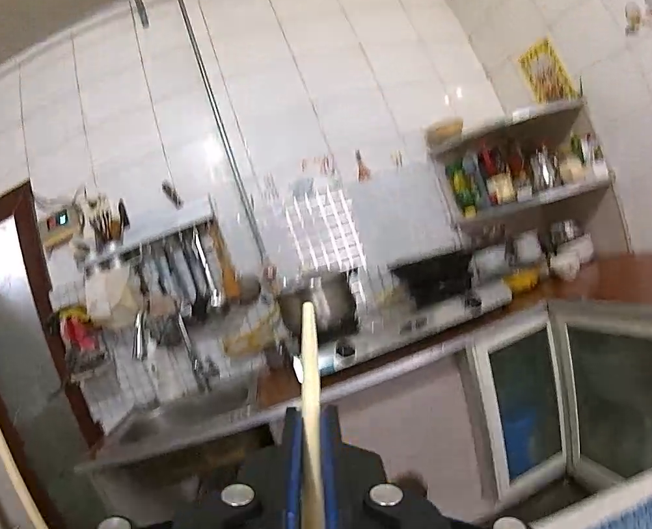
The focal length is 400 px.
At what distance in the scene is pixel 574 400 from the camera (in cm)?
106.1

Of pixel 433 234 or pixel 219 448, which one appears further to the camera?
pixel 433 234

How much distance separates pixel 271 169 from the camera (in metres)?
1.603

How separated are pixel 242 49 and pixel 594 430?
2.045m

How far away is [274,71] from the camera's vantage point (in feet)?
5.370

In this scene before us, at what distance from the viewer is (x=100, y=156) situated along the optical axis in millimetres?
1501

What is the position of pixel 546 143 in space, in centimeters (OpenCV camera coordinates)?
(94.0, -54.2, 148.4)

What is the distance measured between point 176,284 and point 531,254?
1.442 meters

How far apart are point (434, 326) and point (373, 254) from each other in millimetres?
579

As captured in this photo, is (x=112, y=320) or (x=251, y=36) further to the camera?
(x=251, y=36)

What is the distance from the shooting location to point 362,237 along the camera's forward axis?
5.394ft

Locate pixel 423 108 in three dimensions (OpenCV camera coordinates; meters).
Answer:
(0.456, -0.737, 1.736)

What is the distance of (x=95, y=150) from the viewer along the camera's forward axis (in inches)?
59.01

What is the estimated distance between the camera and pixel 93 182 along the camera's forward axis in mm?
1489

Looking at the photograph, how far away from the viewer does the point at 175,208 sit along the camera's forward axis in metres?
1.531

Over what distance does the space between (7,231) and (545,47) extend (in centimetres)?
250.9

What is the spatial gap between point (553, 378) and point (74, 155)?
2.074 m

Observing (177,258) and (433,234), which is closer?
(177,258)

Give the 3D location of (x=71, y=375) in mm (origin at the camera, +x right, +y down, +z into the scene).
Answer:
(-965, 398, 1257)

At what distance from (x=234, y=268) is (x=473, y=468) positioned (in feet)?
3.715

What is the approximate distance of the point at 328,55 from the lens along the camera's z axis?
1.682 m

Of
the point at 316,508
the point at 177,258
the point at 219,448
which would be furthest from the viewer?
the point at 177,258

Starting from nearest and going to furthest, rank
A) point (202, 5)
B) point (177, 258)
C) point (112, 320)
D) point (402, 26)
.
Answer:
1. point (112, 320)
2. point (177, 258)
3. point (202, 5)
4. point (402, 26)
